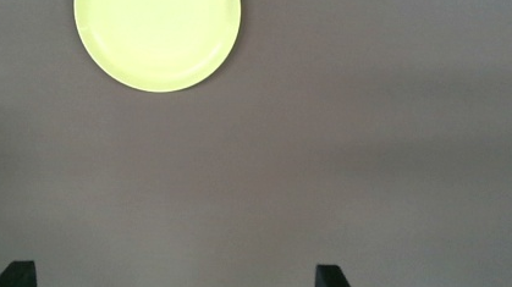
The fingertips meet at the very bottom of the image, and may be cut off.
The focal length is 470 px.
Seen from the gripper's frame, the fingertips reach the yellow plate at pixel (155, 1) by moving 49 millimetres left, 132 millimetres up and 388 millimetres forward.
